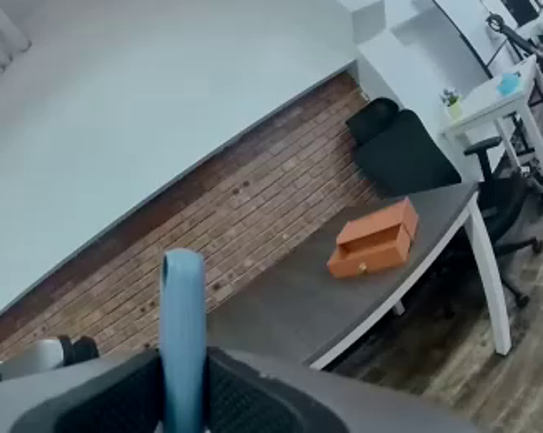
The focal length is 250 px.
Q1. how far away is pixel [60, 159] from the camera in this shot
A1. 0.951 m

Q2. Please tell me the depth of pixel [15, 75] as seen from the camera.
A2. 0.884 m

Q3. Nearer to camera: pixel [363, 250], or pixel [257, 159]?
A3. pixel [363, 250]

